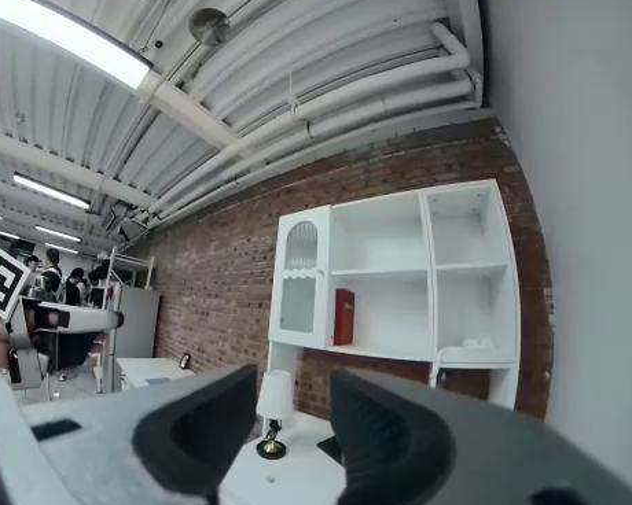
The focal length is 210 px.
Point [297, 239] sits 40 in from the camera.
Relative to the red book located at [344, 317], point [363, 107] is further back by 7 in.
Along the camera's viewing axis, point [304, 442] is 31 in out.
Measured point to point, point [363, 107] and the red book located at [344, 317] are 46 in apart.
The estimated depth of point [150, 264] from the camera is 100 in.
